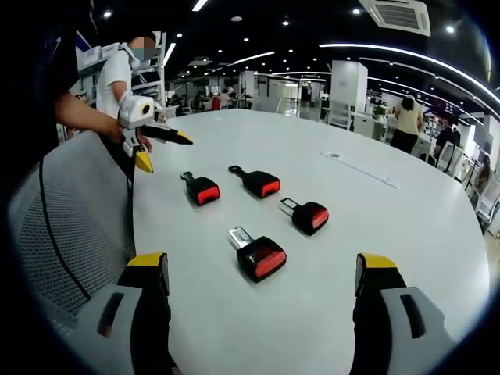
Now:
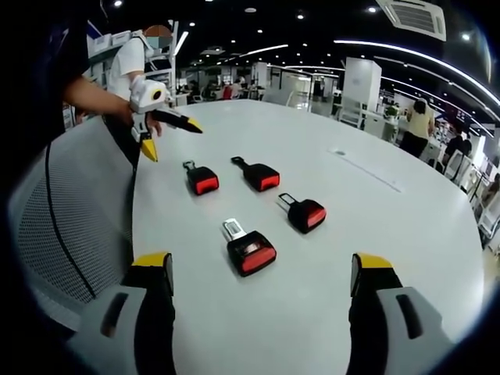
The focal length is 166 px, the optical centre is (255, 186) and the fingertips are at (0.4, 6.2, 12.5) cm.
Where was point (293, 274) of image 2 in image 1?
[304, 276]
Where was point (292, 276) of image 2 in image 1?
[303, 277]
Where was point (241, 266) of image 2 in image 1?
[254, 271]
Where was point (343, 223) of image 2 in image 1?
[345, 222]
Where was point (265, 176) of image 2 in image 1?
[265, 183]
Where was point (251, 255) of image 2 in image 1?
[263, 260]
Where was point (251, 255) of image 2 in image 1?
[262, 260]
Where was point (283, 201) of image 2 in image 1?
[285, 206]
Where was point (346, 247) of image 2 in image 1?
[351, 245]
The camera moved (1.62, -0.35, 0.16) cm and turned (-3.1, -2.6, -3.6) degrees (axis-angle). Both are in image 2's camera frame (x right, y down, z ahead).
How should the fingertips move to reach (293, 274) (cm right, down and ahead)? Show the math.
Same point in image 1: (304, 276)
Lens distortion: too large to triangulate
Estimated depth ~ 19.0 cm
Right of the camera ~ 4.9 cm
Down from the camera ~ 11.5 cm
Offset = (right, down, depth) - fingertips = (4.9, 11.5, 19.0) - (0.4, 6.2, 12.5) = (4.5, 5.3, 6.5) cm
Between the fingers? no
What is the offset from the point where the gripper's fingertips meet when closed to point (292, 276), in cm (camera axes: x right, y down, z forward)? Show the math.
Same point in image 1: (303, 277)
Lens distortion: too large to triangulate
Estimated depth ~ 18.8 cm
Right of the camera ~ 4.7 cm
Down from the camera ~ 11.6 cm
Offset = (right, down, depth) - fingertips = (4.7, 11.6, 18.8) - (0.4, 6.2, 12.5) = (4.3, 5.4, 6.3) cm
Between the fingers? no
